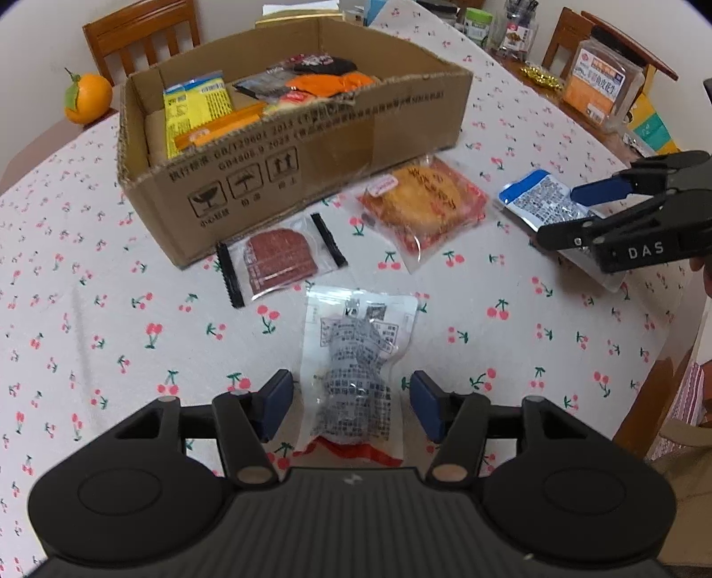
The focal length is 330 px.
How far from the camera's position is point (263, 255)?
7.75 inches

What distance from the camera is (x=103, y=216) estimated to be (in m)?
0.22

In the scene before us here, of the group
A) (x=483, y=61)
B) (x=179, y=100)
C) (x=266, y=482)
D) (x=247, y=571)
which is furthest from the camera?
(x=483, y=61)

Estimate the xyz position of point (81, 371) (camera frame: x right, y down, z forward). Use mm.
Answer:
(-178, 48, 160)

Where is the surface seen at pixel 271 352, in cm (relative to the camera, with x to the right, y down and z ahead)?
(-4.3, 2.9, 17.4)

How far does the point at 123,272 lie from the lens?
0.20 metres

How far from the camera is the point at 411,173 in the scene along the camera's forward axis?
211 millimetres

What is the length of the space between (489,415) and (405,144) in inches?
8.04

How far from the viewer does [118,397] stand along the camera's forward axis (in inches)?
6.09

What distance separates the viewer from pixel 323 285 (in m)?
0.19

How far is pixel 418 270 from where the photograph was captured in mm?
200

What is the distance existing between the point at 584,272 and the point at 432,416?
18.6 cm

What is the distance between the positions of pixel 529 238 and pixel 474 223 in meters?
0.04

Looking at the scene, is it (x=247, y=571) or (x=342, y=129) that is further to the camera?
(x=342, y=129)

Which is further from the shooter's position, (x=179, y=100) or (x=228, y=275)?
(x=179, y=100)

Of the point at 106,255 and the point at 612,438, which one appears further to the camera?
the point at 106,255

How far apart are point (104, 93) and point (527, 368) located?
579 mm

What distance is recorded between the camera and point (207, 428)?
0.290 ft

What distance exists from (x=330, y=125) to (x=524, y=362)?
7.05 inches

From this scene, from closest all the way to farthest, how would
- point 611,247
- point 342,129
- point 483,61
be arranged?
point 611,247 < point 342,129 < point 483,61

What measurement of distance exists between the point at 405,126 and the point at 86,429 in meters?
0.29

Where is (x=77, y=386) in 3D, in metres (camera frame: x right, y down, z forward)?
(-0.178, 0.057, 0.154)

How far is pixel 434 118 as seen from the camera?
0.22 metres
